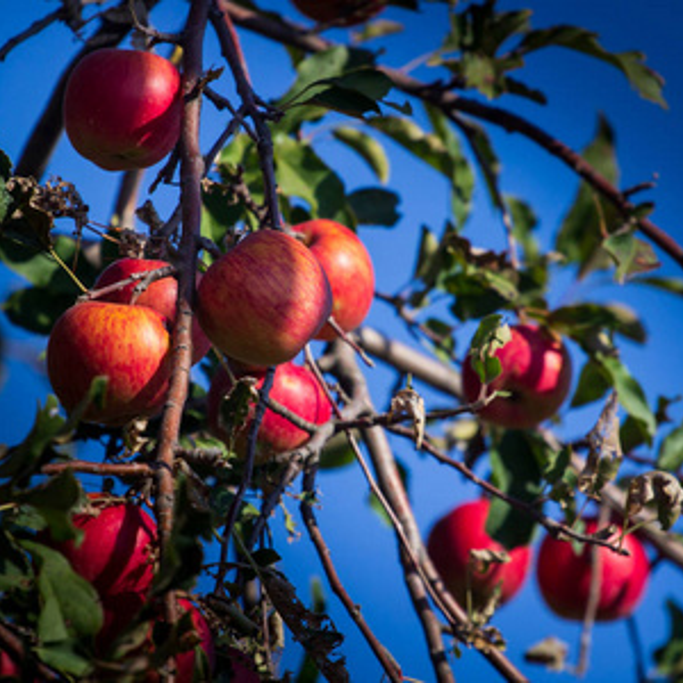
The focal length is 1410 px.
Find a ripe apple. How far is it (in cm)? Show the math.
Position in the image: (265, 299)
Edge pixels: (217, 347), (310, 253)
Apparent size = √((310 − 217)² + (347 − 253)²) = 132 px
Physical size ≈ 7.1 cm
Distance = focal length × physical size ÷ apparent size = 1410 × 7.1 ÷ 132 = 75.8 cm
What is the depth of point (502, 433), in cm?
110.8
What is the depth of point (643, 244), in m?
1.021
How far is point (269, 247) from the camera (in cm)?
77.3
